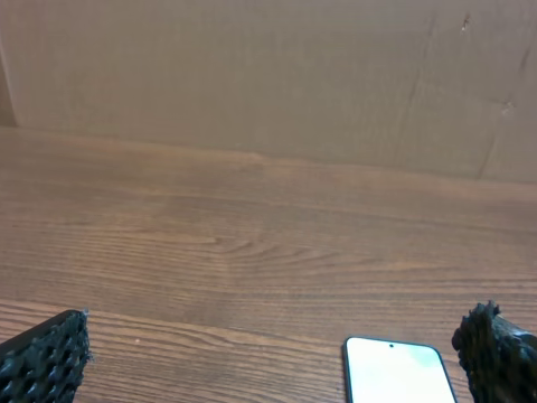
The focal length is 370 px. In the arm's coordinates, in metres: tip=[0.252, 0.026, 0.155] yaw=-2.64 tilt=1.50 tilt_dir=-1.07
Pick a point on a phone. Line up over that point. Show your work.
Phone: pixel (395, 373)
Going straight down, the gripper lands: below the image
Offset right in the image ≈ 0.113 m
Offset up in the image ≈ 0.104 m
Image right, in the arm's axes = (cos(yaw), sin(yaw)) = (cos(-2.64), sin(-2.64)) = (-0.877, -0.481)
Image up, in the arm's axes = (-sin(yaw), cos(yaw)) = (0.481, -0.877)
Move = offset right × image right + offset up × image up = 0.113 × (-0.877, -0.481) + 0.104 × (0.481, -0.877) = (-0.049, -0.146) m
Target = tip + move = (0.252, 0.026) + (-0.049, -0.146) = (0.203, -0.120) m
Distance to move = √((-0.049)² + (-0.146)²) = 0.154 m
Lined up before the move (within 0.02 m)? 0.154 ≥ 0.02, so no
